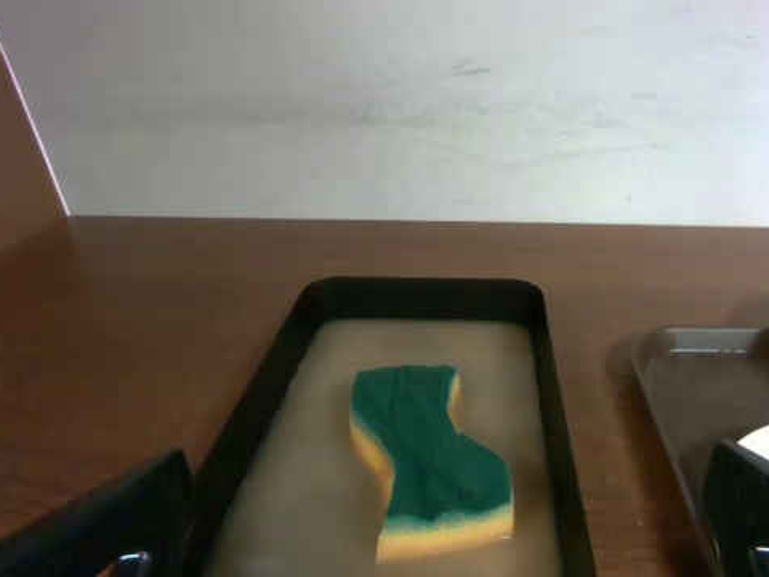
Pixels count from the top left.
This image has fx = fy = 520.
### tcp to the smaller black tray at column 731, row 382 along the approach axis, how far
roughly 23.4 cm

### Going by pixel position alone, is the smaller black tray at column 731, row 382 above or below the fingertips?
above

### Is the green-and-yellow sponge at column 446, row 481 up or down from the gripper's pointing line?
down

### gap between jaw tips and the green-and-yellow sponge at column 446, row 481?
roughly 17.9 cm

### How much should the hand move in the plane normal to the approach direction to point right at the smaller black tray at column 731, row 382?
right: 20.0 cm and down: 15.0 cm

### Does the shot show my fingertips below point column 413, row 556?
no

